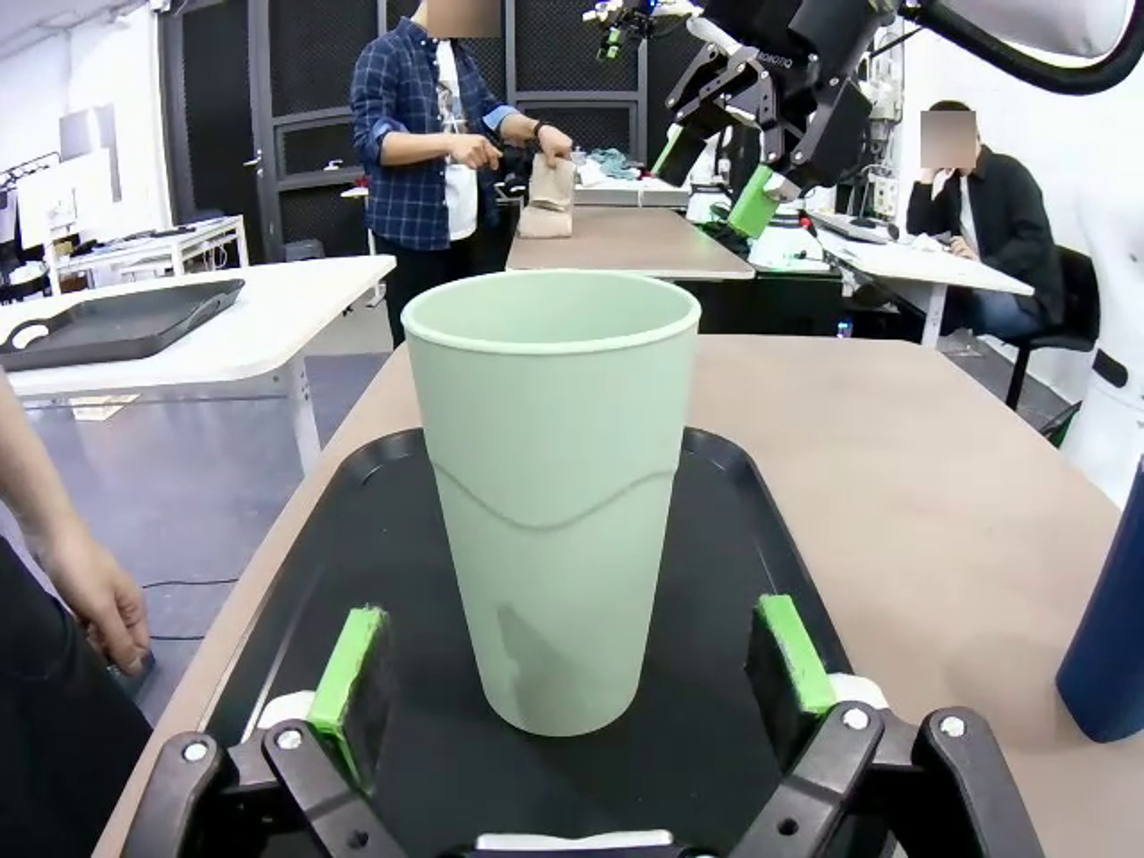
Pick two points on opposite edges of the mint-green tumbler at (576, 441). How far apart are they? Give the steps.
Actual span ~ 16.9 cm
Edge pixels: (543, 271), (627, 705)
Span in the image = sqrt((627 - 543)**2 + (705 - 271)**2) = 442 px
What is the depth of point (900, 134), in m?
3.79
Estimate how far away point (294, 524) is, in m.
0.37
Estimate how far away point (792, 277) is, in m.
1.54
